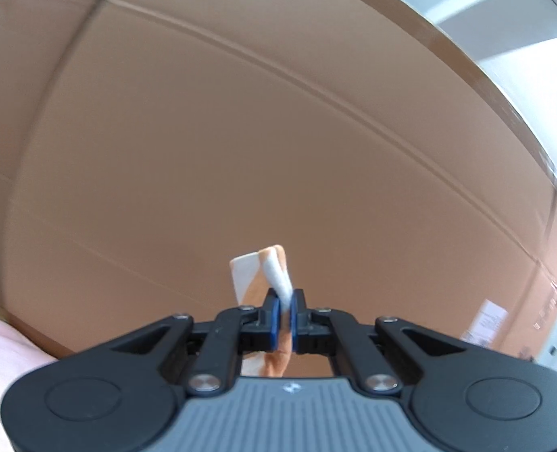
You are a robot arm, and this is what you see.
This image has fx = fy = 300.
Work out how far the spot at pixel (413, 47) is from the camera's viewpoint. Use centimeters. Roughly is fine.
24 centimeters.
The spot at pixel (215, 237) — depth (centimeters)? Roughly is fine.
25 centimeters.
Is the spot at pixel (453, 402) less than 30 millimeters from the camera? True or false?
False.
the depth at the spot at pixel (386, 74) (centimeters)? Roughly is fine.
24 centimeters.
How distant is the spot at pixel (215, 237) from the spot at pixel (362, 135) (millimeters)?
154 millimeters.
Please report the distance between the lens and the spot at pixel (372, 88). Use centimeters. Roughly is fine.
24 centimeters.
